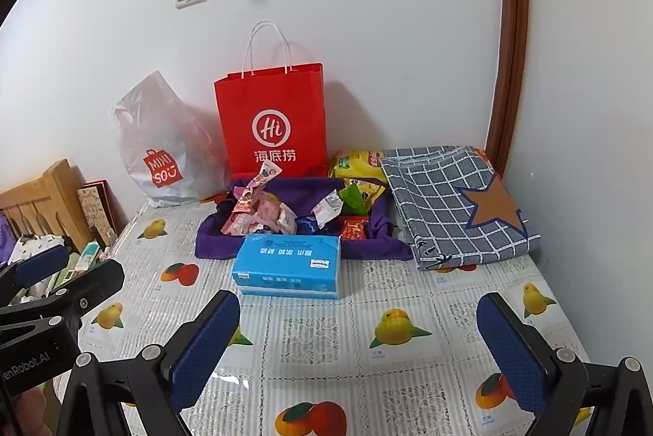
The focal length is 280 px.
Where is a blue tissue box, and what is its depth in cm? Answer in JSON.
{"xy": [273, 263], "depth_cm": 38.1}
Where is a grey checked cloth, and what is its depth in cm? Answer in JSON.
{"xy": [425, 177], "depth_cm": 62.6}
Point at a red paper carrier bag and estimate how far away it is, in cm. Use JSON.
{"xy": [270, 111], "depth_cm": 52.8}
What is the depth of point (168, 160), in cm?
51.4
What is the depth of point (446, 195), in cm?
58.5
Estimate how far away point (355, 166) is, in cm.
64.6
